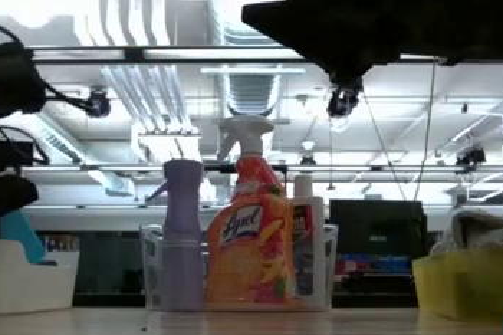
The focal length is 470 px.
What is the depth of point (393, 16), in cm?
23.4
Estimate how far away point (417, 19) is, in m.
0.23
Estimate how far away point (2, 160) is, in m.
0.52
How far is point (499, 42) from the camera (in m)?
0.28
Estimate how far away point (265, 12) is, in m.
0.32
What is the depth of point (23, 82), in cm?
50.1
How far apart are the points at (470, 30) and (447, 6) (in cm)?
2.1
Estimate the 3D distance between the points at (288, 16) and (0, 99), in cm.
33.2
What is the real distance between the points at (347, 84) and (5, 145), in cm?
37.9
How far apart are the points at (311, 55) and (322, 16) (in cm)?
2.8
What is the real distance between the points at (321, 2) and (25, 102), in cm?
39.0
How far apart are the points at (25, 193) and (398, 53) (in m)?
0.38
